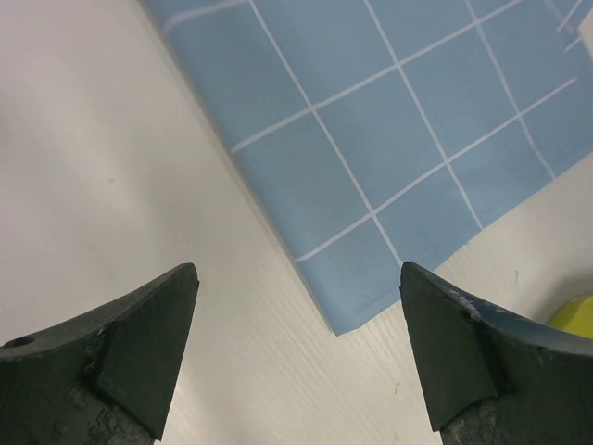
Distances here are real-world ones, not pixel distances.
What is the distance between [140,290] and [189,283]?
28 millimetres

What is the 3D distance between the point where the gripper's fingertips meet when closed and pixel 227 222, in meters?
0.102

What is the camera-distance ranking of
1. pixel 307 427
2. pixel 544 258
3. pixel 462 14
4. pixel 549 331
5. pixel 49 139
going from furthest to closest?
pixel 544 258 → pixel 462 14 → pixel 307 427 → pixel 49 139 → pixel 549 331

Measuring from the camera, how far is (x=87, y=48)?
21.7cm

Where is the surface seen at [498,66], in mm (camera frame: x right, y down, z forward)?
(162, -128, 294)

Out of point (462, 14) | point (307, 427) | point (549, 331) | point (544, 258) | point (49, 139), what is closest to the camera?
point (549, 331)

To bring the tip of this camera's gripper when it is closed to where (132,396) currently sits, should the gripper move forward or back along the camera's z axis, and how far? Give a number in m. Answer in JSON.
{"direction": "back", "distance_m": 0.058}

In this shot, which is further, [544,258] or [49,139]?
[544,258]

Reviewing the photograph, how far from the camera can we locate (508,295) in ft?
0.975

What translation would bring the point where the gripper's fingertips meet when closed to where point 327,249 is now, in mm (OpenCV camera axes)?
(20, 0, 97)

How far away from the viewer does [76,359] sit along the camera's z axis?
2.70 inches

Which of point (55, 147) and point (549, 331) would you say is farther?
point (55, 147)

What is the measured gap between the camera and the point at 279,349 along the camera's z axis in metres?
0.247

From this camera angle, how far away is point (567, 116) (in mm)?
313

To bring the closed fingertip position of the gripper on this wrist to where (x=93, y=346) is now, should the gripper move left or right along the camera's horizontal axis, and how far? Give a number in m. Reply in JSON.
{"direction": "left", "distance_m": 0.041}

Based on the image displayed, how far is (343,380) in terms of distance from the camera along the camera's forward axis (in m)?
0.259

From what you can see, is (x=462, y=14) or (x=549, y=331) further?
(x=462, y=14)

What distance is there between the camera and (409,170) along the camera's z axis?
0.269m

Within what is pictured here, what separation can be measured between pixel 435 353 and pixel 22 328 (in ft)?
0.743

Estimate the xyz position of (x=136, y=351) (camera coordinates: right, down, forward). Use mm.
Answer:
(-43, 34, 94)

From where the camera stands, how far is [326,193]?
9.73 inches

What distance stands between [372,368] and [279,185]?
15.0 centimetres

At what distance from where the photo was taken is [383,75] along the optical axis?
265 mm

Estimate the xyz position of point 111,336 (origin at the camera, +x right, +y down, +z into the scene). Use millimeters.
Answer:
(-43, 26, 81)

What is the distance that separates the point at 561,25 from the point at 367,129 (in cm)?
21.4

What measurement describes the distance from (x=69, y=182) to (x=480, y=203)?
0.292m

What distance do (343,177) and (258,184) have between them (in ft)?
0.193
